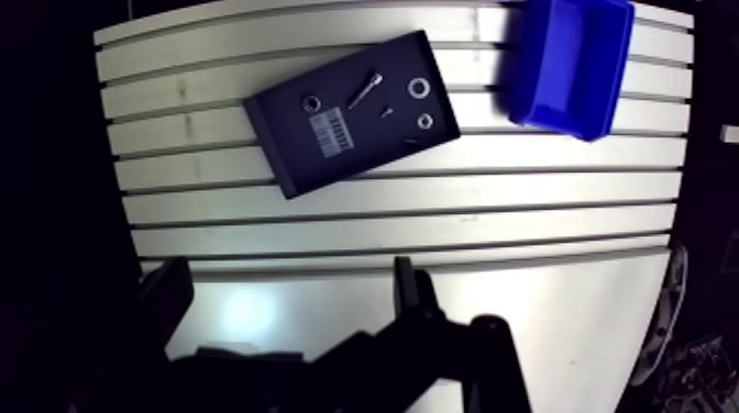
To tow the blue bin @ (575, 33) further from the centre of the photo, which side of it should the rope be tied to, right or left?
right
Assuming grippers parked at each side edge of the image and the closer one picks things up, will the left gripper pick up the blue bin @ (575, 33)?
no
